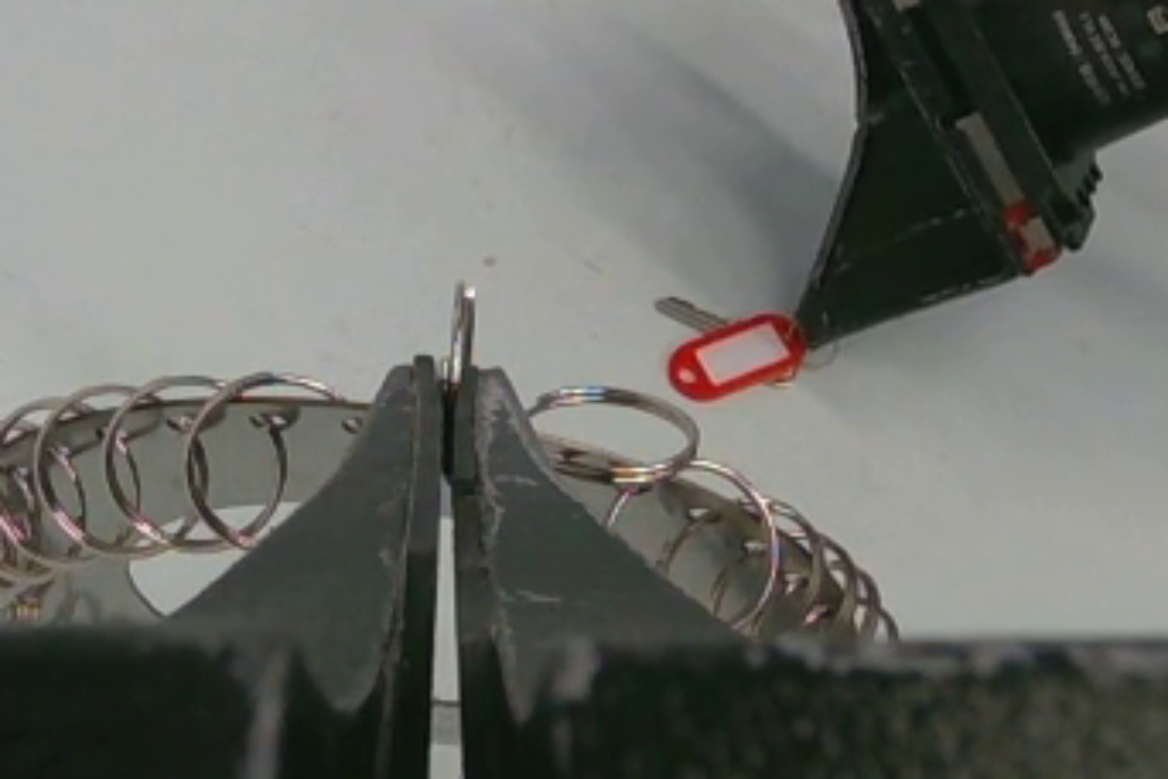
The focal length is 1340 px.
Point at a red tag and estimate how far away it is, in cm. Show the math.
Position in the image: (759, 350)
Edge pixels: (669, 376), (804, 338)
Apparent span = √((804 - 669)² + (376 - 338)²) = 140 px
Real span ≈ 5.0 cm
Depth = focal length × real span / apparent span = 1340 × 5.0 / 140 = 47.9 cm
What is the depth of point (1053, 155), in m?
0.385
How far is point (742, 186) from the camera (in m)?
0.499
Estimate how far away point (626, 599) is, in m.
0.085
